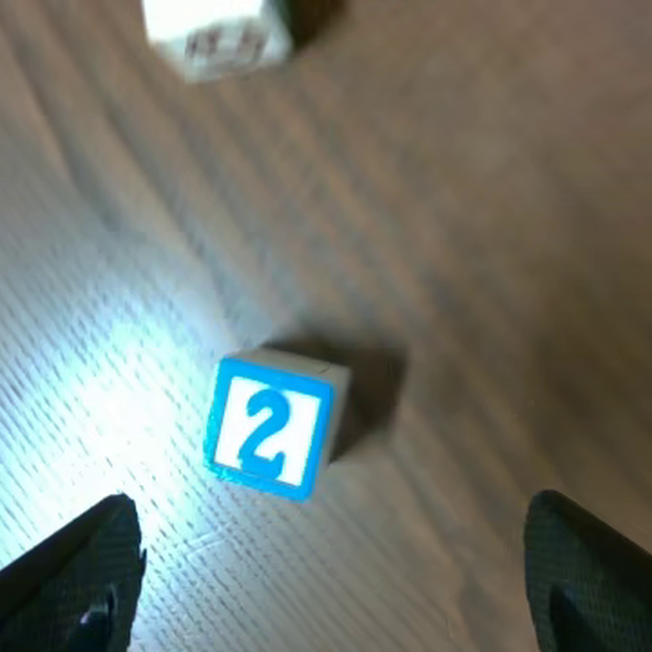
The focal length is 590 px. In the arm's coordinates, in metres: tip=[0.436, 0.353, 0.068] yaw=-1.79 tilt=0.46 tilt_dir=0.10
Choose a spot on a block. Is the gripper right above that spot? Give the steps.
Block: at (279, 390)
Where the gripper would land: (364, 446)
Gap right in the picture ≈ -0.017 m
Gap up in the picture ≈ 0.019 m
Picture right, in the arm's axes = (cos(yaw), sin(yaw)) = (cos(-1.79), sin(-1.79)) = (-0.217, -0.976)
Picture up, in the arm's axes = (-sin(yaw), cos(yaw)) = (0.976, -0.217)
Move = gap right · picture right + gap up · picture up = -0.017 · (-0.217, -0.976) + 0.019 · (0.976, -0.217) = (0.022, 0.012) m
Goal = tip + move = (0.436, 0.353) + (0.022, 0.012) = (0.458, 0.365) m
Distance to move = √(0.022² + 0.012²) = 0.025 m
Lined up (within 0.02 m)? 0.025 ≥ 0.02, so no
